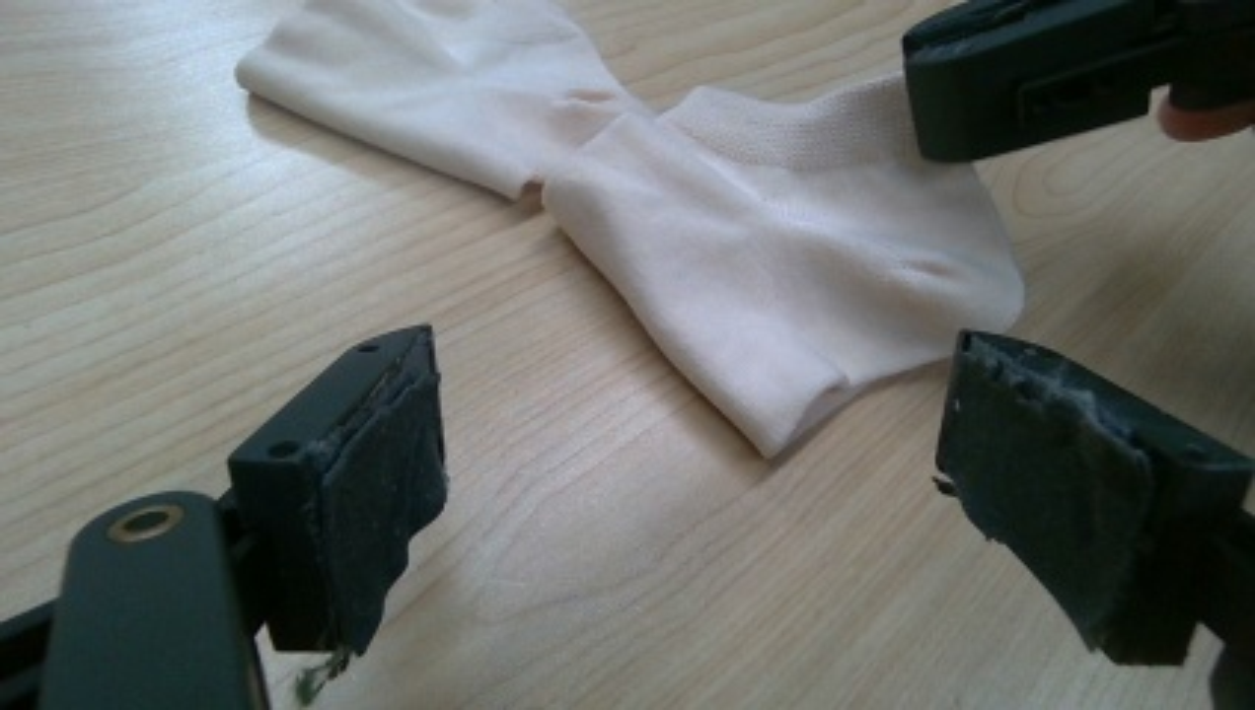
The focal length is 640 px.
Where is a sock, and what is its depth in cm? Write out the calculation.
Location: (800, 249)
Endpoints: (689, 97), (901, 371)
Size in the image = sqrt((901 - 689)^2 + (371 - 97)^2) = 346 px
Physical size ≈ 9.0 cm
Distance from the camera = focal length * physical size / size in the image = 640 * 9.0 / 346 = 16.6 cm
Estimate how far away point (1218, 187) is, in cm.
23.9
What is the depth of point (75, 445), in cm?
11.3
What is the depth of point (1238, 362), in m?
0.18
